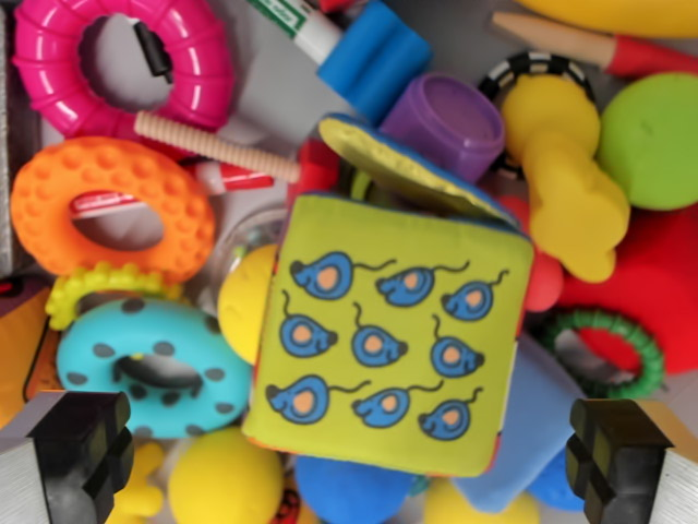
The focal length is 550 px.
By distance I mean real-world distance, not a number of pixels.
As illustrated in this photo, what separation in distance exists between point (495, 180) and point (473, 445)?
0.508 feet

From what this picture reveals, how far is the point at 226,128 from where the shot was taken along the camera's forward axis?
0.914 ft

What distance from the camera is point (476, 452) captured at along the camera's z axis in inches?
6.62

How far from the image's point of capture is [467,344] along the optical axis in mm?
166

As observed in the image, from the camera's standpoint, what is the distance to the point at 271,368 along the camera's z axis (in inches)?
6.31

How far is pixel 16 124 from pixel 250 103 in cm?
10.9

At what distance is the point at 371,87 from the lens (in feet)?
0.799

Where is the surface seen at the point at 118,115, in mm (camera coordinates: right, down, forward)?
(-112, -69, 260)

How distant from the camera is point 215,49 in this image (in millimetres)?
241

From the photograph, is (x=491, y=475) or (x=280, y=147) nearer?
(x=491, y=475)

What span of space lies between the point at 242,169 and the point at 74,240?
88mm

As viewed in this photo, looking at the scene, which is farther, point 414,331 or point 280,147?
point 280,147

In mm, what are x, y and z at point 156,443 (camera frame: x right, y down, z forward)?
(-120, 107, 331)

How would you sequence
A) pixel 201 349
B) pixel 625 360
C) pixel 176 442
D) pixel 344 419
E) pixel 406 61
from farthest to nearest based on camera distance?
pixel 176 442, pixel 625 360, pixel 201 349, pixel 406 61, pixel 344 419

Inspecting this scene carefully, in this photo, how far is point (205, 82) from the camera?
0.246 metres

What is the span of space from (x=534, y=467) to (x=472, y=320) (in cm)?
12.1

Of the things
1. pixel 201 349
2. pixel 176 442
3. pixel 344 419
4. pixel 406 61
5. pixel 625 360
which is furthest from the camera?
pixel 176 442

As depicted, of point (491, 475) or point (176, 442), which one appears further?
point (176, 442)

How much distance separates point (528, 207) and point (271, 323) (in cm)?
14.3

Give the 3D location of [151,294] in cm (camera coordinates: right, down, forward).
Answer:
(-10.2, 1.5, 27.3)

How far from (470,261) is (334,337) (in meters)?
0.047

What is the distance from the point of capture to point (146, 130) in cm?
24.3

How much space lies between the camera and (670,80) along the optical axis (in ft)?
0.785
